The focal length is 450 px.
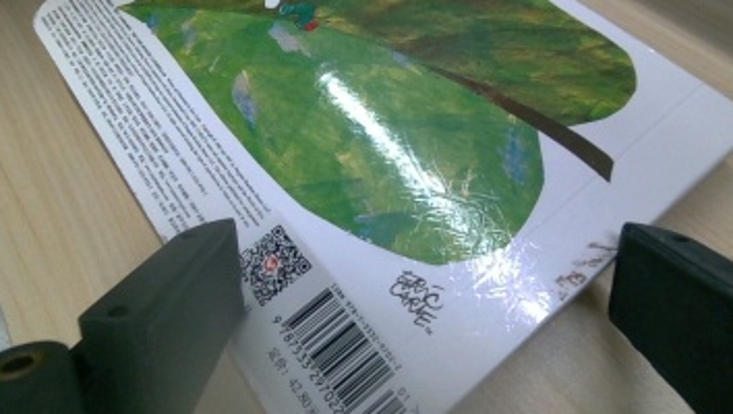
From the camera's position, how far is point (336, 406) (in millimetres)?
86

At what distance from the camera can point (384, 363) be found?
0.087m

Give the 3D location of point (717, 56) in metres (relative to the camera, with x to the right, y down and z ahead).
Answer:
(0.107, -0.046, 0.133)

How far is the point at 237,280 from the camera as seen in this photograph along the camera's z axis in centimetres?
9.2

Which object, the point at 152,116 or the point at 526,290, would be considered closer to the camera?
the point at 526,290

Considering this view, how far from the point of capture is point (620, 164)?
0.304ft

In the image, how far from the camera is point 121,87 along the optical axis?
0.152m

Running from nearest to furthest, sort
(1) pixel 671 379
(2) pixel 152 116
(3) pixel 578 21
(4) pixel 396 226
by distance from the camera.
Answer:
1. (1) pixel 671 379
2. (4) pixel 396 226
3. (3) pixel 578 21
4. (2) pixel 152 116

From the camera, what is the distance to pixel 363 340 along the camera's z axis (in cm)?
8.9

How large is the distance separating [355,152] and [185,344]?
2.13 inches

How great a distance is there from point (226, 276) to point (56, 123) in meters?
0.127

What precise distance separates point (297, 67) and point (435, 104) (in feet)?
0.147

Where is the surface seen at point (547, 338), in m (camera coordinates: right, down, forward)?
(0.044, 0.032, 0.106)

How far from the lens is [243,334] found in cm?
9.4

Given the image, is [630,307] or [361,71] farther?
[361,71]

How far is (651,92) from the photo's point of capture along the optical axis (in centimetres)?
9.9

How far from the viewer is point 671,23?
0.141 metres

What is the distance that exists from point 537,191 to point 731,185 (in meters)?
0.065

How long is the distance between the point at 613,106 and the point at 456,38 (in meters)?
0.049

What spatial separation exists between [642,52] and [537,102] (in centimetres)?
2.9

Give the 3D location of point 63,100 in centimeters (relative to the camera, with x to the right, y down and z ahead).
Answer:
(-11.4, -4.0, 17.3)

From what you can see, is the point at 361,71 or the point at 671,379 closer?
the point at 671,379

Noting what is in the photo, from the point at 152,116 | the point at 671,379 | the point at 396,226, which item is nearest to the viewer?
the point at 671,379
